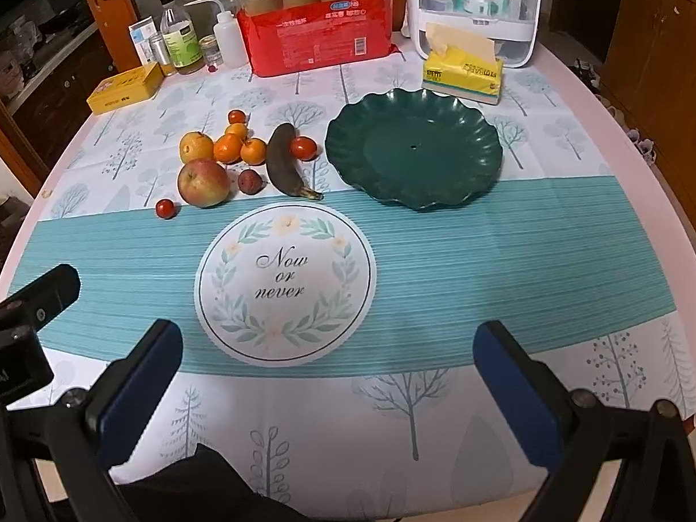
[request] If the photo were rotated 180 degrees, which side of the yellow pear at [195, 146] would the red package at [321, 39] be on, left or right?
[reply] left
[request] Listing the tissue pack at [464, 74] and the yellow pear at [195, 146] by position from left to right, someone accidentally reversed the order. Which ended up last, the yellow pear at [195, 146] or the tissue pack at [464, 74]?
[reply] the yellow pear
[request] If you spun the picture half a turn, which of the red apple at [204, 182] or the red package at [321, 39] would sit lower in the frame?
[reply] the red package
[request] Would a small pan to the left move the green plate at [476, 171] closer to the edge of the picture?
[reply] yes
